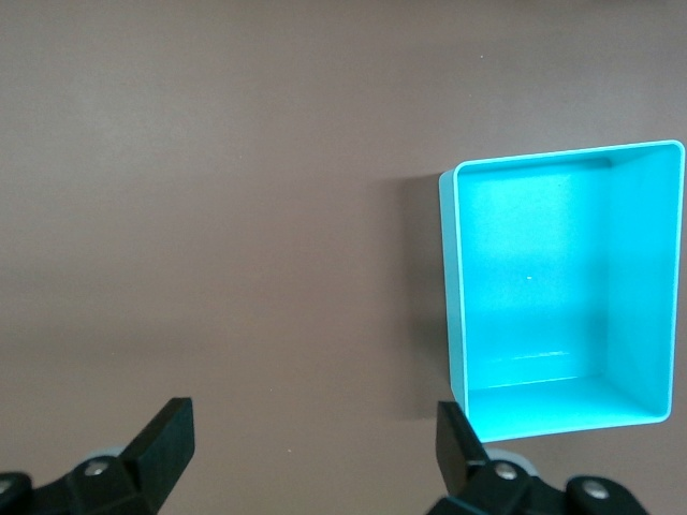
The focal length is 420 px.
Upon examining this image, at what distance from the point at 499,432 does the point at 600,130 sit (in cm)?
39.0

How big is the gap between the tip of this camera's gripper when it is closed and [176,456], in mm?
54

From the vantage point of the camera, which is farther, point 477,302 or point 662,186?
point 477,302

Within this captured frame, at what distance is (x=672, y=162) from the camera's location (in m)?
0.424

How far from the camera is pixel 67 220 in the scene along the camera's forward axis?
51.5cm

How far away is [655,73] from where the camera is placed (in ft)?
1.649

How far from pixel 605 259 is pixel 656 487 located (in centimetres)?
36.2

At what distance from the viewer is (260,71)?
1.607 ft

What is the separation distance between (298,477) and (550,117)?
0.589 m

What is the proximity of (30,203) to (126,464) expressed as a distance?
0.533 meters

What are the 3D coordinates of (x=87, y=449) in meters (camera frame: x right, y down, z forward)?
(-0.360, 0.265, 0.572)

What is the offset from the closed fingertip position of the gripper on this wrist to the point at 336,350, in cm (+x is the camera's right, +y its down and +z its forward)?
(-0.2, 6.2, 39.2)

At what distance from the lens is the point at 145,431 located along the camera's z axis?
0.124 meters

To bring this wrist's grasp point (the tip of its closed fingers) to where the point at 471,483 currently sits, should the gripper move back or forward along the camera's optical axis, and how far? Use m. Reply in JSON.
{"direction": "back", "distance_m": 0.061}

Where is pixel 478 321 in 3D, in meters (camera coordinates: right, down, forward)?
(0.176, 0.083, 0.553)

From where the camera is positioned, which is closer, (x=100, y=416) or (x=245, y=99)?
(x=245, y=99)

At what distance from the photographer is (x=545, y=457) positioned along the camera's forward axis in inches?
23.37

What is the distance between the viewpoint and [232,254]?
52.9cm

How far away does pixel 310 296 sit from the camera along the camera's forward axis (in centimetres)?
54.2

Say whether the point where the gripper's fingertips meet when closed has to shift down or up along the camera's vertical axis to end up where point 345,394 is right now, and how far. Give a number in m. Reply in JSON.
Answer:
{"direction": "down", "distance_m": 0.125}

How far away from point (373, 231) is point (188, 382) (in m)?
0.321

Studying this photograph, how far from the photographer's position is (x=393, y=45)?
48.9 cm

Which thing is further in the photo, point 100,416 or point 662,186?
point 100,416

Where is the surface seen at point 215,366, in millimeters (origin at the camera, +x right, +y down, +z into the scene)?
(-176, 144, 556)

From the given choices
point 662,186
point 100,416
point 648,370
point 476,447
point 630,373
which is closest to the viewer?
point 476,447

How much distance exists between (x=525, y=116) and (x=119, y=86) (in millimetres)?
490

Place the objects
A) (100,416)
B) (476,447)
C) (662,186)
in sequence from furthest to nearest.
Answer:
(100,416) → (662,186) → (476,447)
